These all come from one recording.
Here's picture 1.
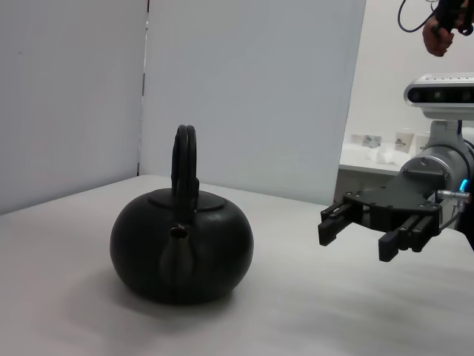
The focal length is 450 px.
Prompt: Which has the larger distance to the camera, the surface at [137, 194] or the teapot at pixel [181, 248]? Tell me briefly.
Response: The surface at [137, 194] is the farther one.

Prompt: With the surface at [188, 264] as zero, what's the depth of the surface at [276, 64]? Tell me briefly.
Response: The surface at [276, 64] sits 45.6 cm further back.

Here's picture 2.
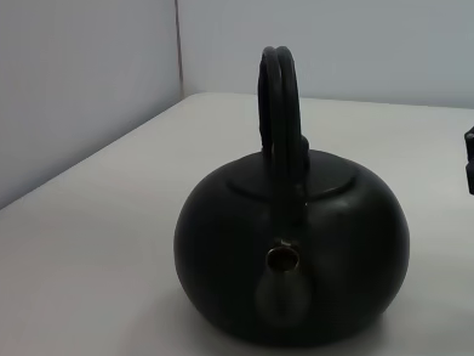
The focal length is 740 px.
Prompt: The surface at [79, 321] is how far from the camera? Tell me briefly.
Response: 44.5 cm or so.

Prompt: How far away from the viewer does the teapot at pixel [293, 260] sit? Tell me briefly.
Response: Estimated at 36.0 cm.

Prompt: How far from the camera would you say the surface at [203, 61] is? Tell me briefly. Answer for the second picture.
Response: Estimated at 92.1 cm.

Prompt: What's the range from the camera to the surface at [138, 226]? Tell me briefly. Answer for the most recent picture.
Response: It's 56.9 cm away.

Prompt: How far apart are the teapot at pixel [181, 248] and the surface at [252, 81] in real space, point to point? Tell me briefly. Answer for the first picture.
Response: Just about 54.7 cm.

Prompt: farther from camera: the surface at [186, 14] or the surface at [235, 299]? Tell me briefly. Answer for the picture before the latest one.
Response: The surface at [186, 14] is further away.

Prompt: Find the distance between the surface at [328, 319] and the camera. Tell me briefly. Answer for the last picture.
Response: Close to 38.6 cm.

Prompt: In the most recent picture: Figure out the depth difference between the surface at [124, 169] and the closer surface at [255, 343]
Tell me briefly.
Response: 28.1 cm behind.

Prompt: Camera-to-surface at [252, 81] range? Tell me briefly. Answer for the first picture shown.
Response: Estimated at 84.0 cm.

